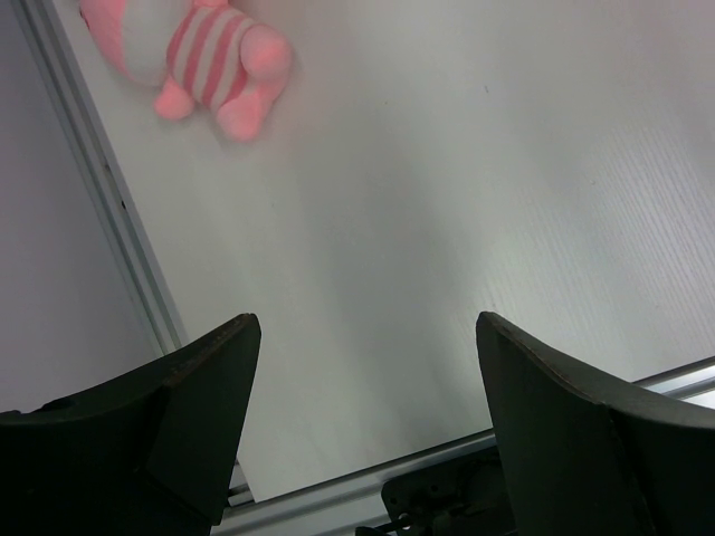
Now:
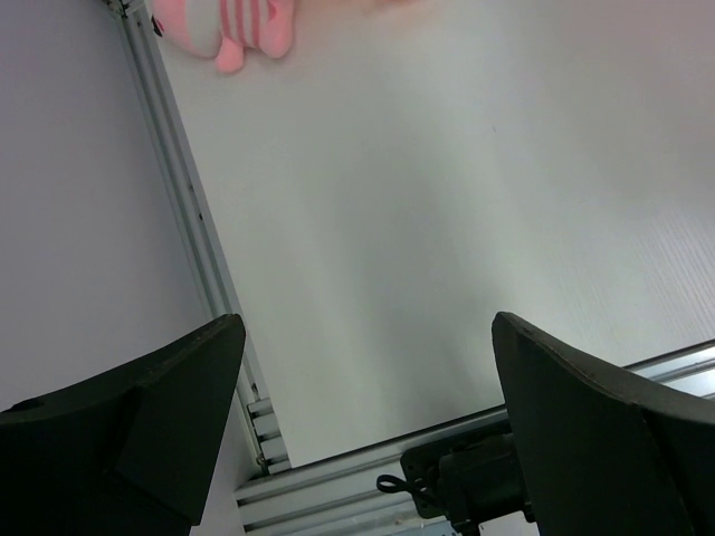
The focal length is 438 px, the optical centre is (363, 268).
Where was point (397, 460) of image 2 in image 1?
[377, 491]
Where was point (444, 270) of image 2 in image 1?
[429, 274]
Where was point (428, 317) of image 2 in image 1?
[411, 330]
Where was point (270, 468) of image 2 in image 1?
[233, 498]
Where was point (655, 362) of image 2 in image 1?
[676, 380]
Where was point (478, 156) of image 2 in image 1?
[470, 132]
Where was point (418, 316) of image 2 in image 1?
[399, 328]
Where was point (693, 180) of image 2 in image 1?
out of view
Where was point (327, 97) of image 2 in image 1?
hidden
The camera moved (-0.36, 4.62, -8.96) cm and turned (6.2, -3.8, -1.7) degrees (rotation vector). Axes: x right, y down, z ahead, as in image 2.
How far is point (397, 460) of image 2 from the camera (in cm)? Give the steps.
Match in image 1: (377, 491)
Lens distortion: small
Corrected for the turn = (377, 491) rotated by (-6.2, 3.8, 1.7) degrees = (400, 556)
Shift in y = 556 − 460 = 96 px
Pixels from centre = 556 − 268 = 288 px
Depth = (focal length × move down − pixels from centre × move ahead) ÷ shift = (438 × 4.62 − 288 × (-8.96)) ÷ 96 = (2023.56 − (-2580.48)) ÷ 96 = 4604.04 ÷ 96 = 48.0 cm
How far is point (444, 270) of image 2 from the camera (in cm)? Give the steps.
Match in image 1: (429, 274)
Lens distortion: small
Corrected for the turn = (429, 274) rotated by (-6.2, 3.8, 1.7) degrees = (459, 324)
Shift in y = 324 − 270 = 54 px
Pixels from centre = 324 − 268 = 56 px
Depth = (focal length × move down − pixels from centre × move ahead) ÷ shift = (438 × 4.62 − 56 × (-8.96)) ÷ 54 = (2023.56 − (-501.76)) ÷ 54 = 2525.32 ÷ 54 = 46.8 cm
